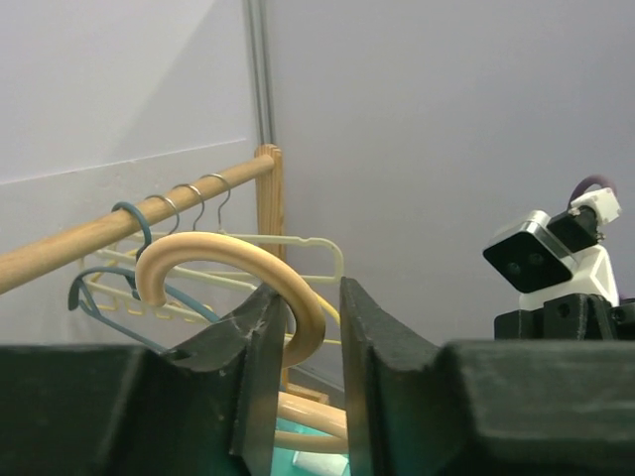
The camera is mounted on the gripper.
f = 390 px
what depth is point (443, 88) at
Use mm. 629 millimetres
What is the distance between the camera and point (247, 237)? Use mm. 536 millimetres
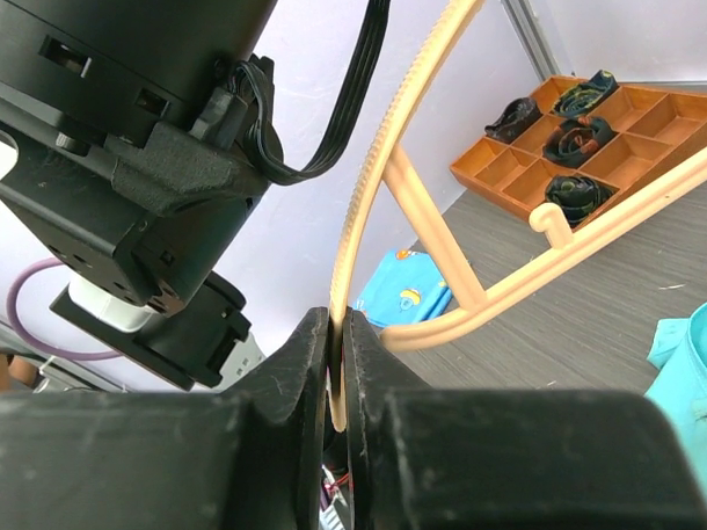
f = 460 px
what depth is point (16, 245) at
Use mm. 695 millimetres
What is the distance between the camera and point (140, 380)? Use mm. 811 millimetres
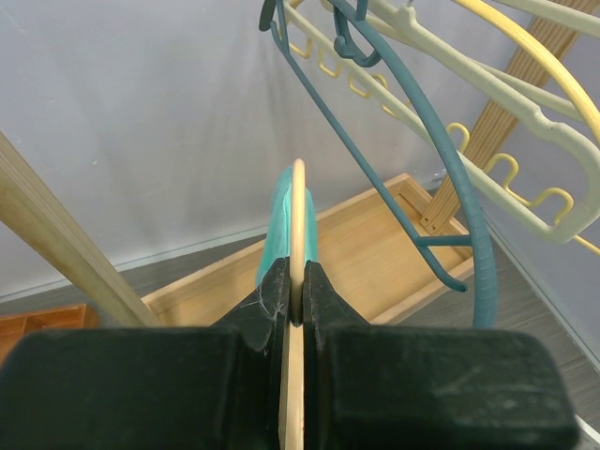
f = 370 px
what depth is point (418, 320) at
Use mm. 630 millimetres
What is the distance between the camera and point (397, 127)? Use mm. 675 millimetres
